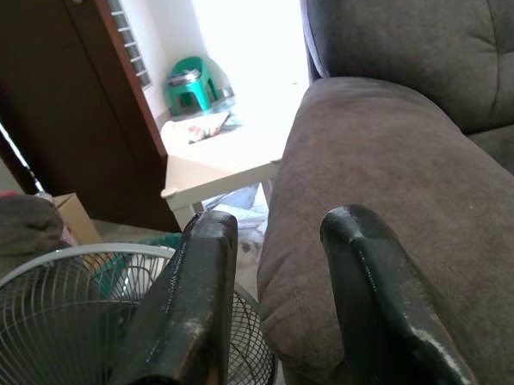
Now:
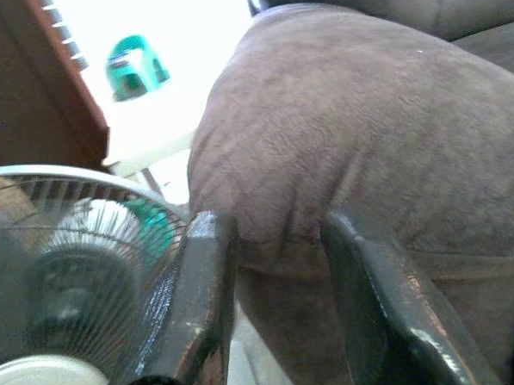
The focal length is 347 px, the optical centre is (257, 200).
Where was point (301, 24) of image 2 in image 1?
[364, 137]
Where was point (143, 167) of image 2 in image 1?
[196, 201]
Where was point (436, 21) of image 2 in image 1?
[492, 108]
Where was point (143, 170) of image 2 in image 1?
[195, 205]
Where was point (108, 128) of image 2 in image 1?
[166, 156]
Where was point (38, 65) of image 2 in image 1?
[114, 96]
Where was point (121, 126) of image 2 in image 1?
[179, 156]
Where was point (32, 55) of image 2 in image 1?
[110, 87]
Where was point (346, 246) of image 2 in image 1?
on the gripper
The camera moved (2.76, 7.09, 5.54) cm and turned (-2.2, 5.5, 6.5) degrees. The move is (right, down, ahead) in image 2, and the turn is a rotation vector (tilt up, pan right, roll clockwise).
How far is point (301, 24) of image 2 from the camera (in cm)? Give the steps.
In image 1: (364, 137)
Lens distortion: small
With the camera's turn undone = (364, 137) rotated by (2.2, -5.5, -6.5) degrees = (321, 115)
Disparity in y = 115 - 24 = 91 px
Pixels from centre = 115 - 200 = -85 px
Depth = (focal length · move down - pixels from centre · move ahead) / disparity = (347 · 7.09 - (-85) · 5.54) / 91 = (2460.23 - (-470.9)) / 91 = 2931.13 / 91 = 32.2 cm
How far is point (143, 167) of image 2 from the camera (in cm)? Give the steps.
In image 1: (196, 201)
Lens distortion: small
With the camera's turn undone = (196, 201) rotated by (2.2, -5.5, -6.5) degrees = (161, 197)
Disparity in y = 197 - 167 = 30 px
Pixels from centre = 197 - 200 = -3 px
Depth = (focal length · move down - pixels from centre · move ahead) / disparity = (347 · 7.09 - (-3) · 5.54) / 30 = (2460.23 - (-16.62)) / 30 = 2476.85 / 30 = 82.6 cm
